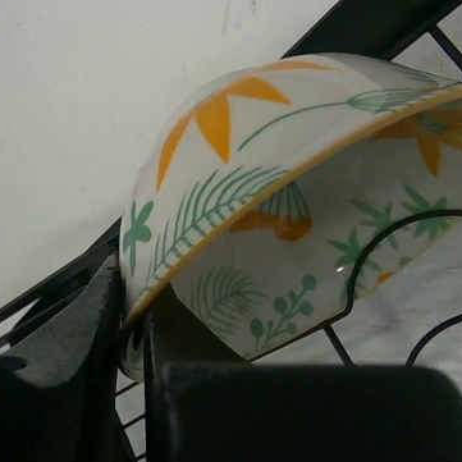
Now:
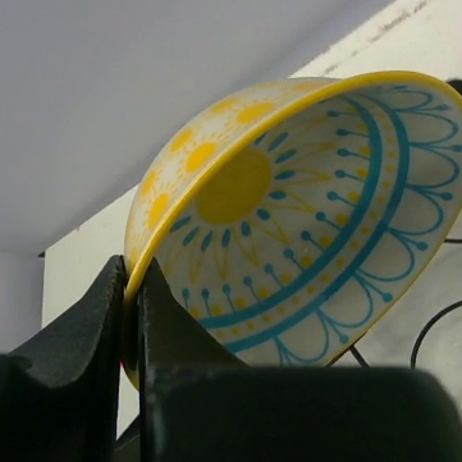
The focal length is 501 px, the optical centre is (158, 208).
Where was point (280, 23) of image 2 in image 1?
out of view
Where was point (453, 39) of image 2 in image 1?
out of view
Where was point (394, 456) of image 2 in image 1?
on the gripper
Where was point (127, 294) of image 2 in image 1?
on the gripper
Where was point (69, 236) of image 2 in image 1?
out of view
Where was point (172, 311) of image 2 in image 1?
on the gripper
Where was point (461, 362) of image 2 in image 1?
out of view
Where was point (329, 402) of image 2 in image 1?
on the gripper
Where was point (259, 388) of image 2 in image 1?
on the gripper
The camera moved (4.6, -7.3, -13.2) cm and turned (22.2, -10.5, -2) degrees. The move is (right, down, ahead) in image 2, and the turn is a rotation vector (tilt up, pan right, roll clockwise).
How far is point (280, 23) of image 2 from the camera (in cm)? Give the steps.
Match in image 1: out of view, so can't triangulate
Depth by eye ~ 33.2 cm
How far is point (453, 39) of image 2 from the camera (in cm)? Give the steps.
Match in image 1: out of view, so can't triangulate
Depth by eye ~ 26.2 cm
